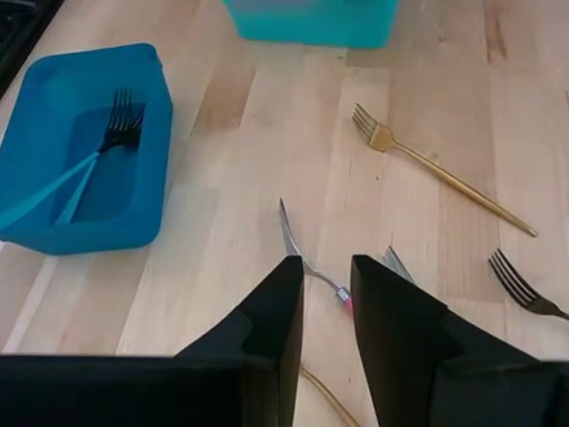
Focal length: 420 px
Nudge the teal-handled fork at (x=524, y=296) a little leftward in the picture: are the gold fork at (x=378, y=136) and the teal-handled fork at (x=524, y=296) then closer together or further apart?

closer together

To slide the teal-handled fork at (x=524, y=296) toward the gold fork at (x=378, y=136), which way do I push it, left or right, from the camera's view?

left

